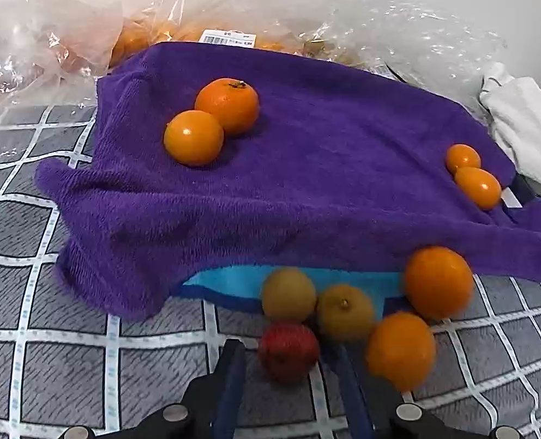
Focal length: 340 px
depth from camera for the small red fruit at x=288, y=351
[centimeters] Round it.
12 cm

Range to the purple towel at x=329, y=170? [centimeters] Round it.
22 cm

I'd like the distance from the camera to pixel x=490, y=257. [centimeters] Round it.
18 cm

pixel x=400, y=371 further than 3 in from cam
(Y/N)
Y

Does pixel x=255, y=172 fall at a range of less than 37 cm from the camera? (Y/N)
Y

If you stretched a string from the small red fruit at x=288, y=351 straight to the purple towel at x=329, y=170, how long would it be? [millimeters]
136 mm

